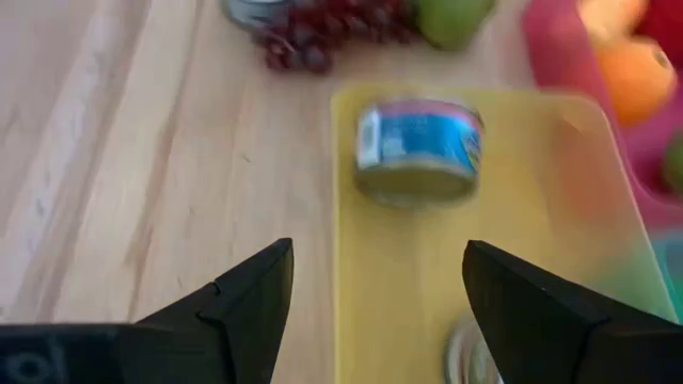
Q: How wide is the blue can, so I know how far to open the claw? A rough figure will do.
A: roughly 3 in
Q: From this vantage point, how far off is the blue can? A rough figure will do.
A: 8 in or so.
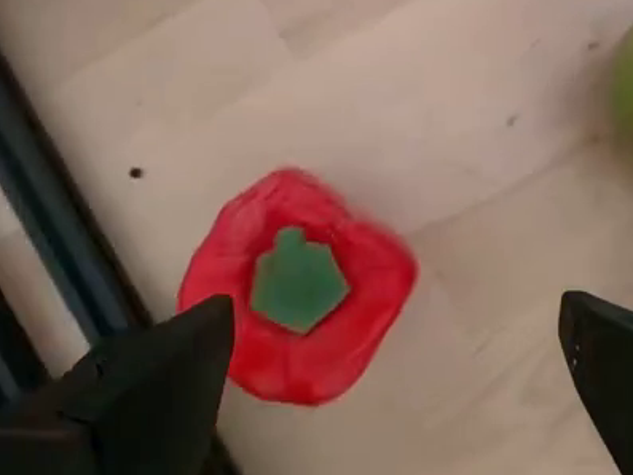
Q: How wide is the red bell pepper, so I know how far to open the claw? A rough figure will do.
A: roughly 2 in
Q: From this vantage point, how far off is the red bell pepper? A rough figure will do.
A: 6 in or so.
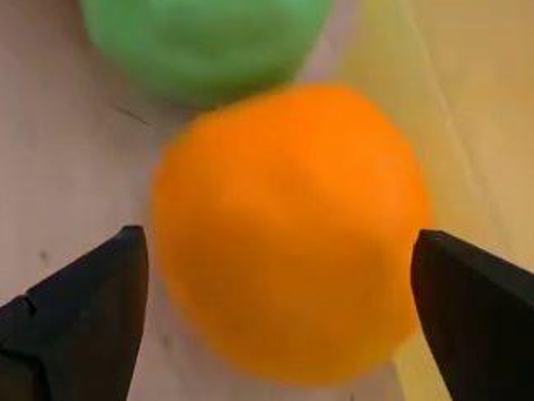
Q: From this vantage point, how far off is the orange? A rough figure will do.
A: 4 in or so.
